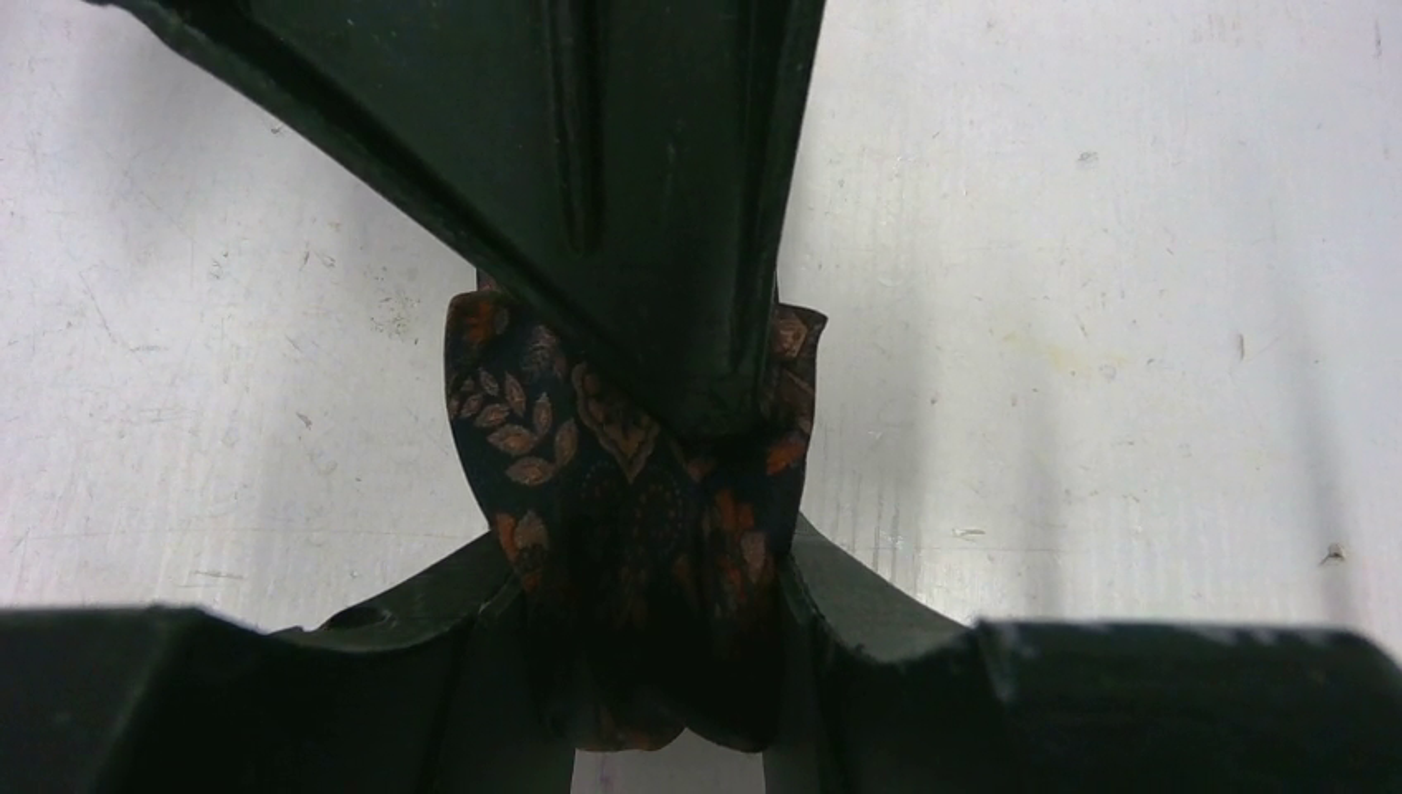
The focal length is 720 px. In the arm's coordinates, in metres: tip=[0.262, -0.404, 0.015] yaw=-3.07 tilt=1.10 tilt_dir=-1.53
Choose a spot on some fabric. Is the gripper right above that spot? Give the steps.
Fabric: at (640, 520)
Going straight down, the gripper lands at: (672, 487)
Error right in the image ≈ -0.004 m
Error up in the image ≈ -0.010 m
Image right, in the arm's axes = (cos(yaw), sin(yaw)) = (cos(-3.07), sin(-3.07)) = (-0.997, -0.072)
Image up, in the arm's axes = (-sin(yaw), cos(yaw)) = (0.072, -0.997)
Move = error right × image right + error up × image up = -0.004 × (-0.997, -0.072) + (-0.010) × (0.072, -0.997) = (0.003, 0.010) m
Goal = tip + move = (0.262, -0.404) + (0.003, 0.010) = (0.265, -0.394) m
Length of the move = √(0.003² + 0.010²) = 0.010 m
Lined up (within 0.02 m)? 0.010 < 0.02, so yes
